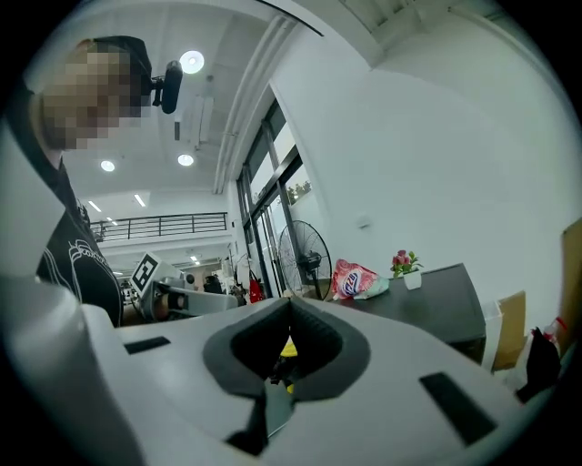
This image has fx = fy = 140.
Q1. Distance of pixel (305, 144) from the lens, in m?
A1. 1.449 m.

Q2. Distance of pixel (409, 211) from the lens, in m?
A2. 0.725 m.

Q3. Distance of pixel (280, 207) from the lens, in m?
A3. 2.592 m.

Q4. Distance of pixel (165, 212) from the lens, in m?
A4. 3.653 m.

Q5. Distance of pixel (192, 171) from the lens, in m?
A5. 3.914 m.

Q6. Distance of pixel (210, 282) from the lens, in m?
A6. 2.531 m.

